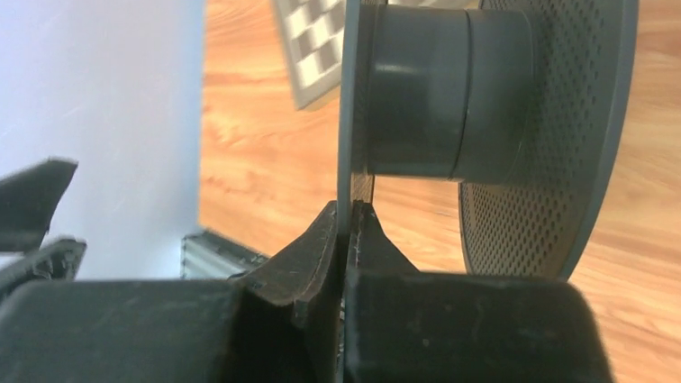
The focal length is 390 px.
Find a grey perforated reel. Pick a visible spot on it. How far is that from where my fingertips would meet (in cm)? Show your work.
Where the fingertips would meet: pixel (343, 211), depth ≈ 14.9 cm
Grey perforated reel: pixel (485, 87), depth ≈ 14.2 cm
Ahead = object depth - fingertip depth = 14.2 - 14.9 = -0.7 cm
Right of the fingertips ≈ 5.3 cm
Down from the fingertips ≈ -4.6 cm
Straight-line distance = √(ahead² + right² + down²) = √((-0.7)² + 5.3² + (-4.6)²) = 7.1 cm
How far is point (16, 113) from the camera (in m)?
0.512
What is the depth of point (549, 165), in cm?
12.5
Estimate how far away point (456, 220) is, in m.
0.359
